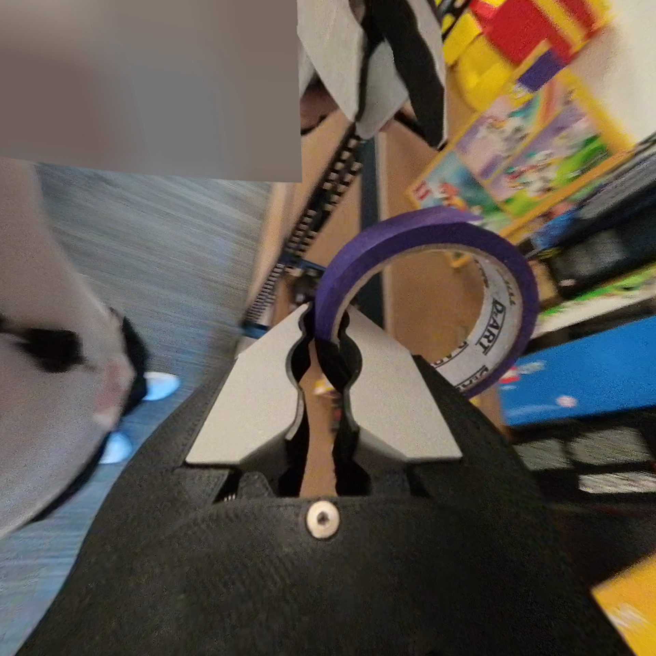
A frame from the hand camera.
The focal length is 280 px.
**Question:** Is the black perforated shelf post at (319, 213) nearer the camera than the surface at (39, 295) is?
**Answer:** No

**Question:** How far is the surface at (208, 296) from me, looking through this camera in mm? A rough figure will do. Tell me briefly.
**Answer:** Its depth is about 1452mm.

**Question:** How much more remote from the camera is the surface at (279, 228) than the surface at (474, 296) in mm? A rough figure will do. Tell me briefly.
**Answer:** Roughly 1353mm.

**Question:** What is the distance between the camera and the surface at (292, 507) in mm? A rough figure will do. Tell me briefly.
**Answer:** Somewhere near 52mm.

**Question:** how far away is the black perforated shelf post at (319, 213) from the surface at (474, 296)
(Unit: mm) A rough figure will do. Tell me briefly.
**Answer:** 444mm

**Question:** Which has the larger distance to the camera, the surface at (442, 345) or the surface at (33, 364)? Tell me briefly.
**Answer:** That's the surface at (442, 345).

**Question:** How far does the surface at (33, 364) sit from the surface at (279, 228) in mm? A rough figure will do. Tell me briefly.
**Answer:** Around 1663mm, point to point.

